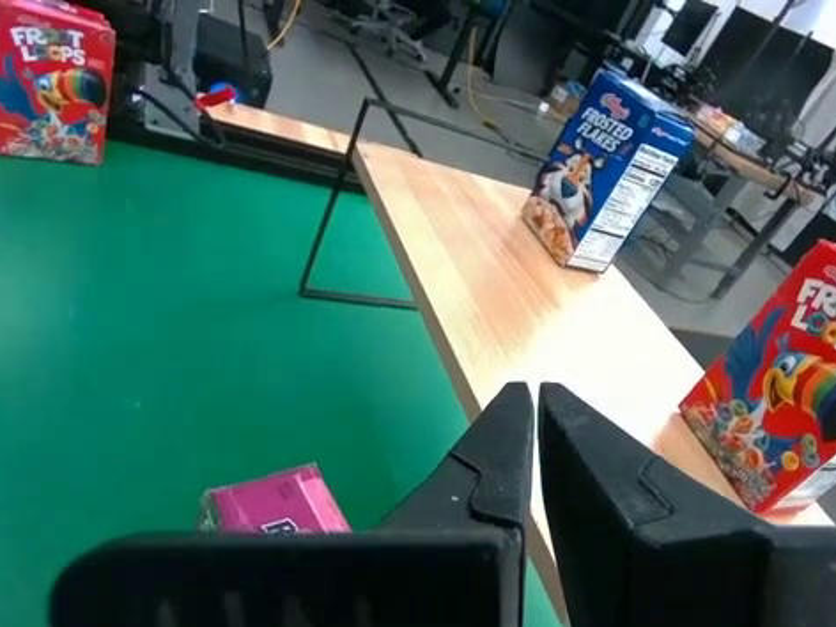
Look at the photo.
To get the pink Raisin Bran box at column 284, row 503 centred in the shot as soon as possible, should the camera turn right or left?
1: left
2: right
1
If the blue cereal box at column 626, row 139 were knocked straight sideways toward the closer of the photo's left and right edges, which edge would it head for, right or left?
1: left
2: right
2
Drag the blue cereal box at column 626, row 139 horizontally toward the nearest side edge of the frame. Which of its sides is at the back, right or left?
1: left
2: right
1
